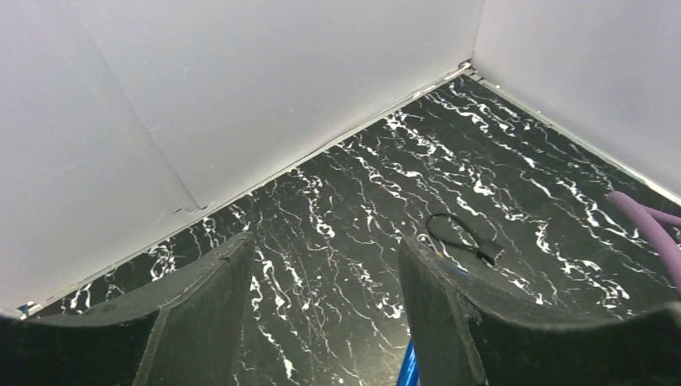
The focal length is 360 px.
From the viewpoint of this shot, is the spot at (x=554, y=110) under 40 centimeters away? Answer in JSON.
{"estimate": false}
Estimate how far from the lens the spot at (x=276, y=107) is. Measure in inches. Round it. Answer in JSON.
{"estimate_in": 28}
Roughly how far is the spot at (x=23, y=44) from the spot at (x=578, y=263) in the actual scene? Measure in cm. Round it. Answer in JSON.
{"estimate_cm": 86}
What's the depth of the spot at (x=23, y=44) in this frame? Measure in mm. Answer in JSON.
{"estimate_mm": 428}
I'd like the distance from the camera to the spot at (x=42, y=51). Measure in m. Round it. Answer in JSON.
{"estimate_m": 0.44}
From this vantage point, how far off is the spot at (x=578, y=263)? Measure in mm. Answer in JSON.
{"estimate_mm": 611}
